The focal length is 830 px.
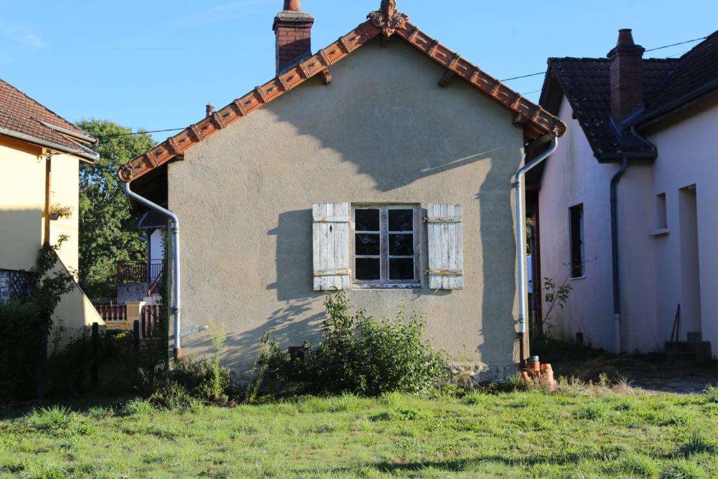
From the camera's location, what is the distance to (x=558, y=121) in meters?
11.4

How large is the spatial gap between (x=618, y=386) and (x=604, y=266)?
17.9 ft

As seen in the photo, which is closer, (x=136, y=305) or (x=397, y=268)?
(x=397, y=268)

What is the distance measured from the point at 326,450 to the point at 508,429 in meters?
1.97

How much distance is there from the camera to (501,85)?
1134cm

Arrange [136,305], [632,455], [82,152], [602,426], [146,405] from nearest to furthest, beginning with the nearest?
1. [632,455]
2. [602,426]
3. [146,405]
4. [82,152]
5. [136,305]

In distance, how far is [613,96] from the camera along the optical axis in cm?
1652

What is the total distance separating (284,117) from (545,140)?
3.74 meters

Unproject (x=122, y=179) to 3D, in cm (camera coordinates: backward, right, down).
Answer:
(-1086, -309, -78)

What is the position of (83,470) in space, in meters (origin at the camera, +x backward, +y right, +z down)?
(-7.33, -2.42, 2.02)

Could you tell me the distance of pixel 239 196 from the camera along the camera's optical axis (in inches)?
446

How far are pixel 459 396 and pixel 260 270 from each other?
10.3 feet

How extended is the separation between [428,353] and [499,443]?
3309 millimetres

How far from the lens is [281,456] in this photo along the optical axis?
24.9 feet

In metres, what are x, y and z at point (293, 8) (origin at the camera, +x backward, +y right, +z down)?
(-14.20, -1.12, -3.96)

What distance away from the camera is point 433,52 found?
11.4 metres

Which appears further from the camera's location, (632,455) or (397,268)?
(397,268)

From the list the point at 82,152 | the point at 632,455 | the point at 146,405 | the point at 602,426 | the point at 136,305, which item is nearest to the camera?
the point at 632,455

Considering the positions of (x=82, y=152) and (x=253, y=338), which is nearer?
(x=253, y=338)

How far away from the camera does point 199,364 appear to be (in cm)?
1098

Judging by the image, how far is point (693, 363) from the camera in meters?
13.7

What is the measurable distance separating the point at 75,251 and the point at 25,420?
922cm

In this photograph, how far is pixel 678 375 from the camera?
12.7 metres
